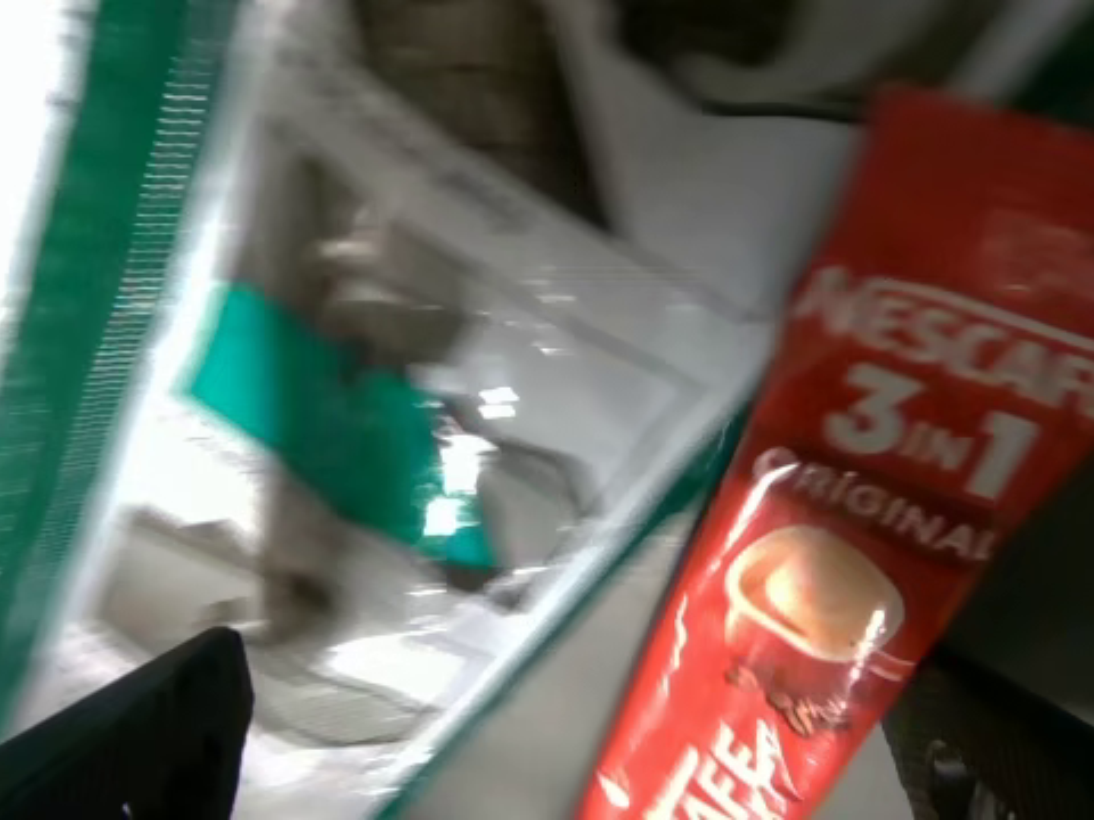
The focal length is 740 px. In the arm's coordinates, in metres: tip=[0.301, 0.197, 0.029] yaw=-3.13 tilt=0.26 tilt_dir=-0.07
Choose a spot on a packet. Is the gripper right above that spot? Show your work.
Packet: pixel (1035, 253)
Where the gripper would land: (573, 621)
Gap right in the picture ≈ 0.044 m
Gap up in the picture ≈ 0.055 m
Picture right, in the arm's axes = (cos(yaw), sin(yaw)) = (cos(-3.13), sin(-3.13)) = (-1.000, -0.012)
Picture up, in the arm's axes = (-sin(yaw), cos(yaw)) = (0.012, -1.000)
Move = gap right × picture right + gap up × picture up = 0.044 × (-1.000, -0.012) + 0.055 × (0.012, -1.000) = (-0.043, -0.056) m
Target = tip + move = (0.301, 0.197) + (-0.043, -0.056) = (0.258, 0.141) m
Length of the move = √((-0.043)² + (-0.056)²) = 0.071 m
Lined up (within 0.02 m)? 0.071 ≥ 0.02, so no
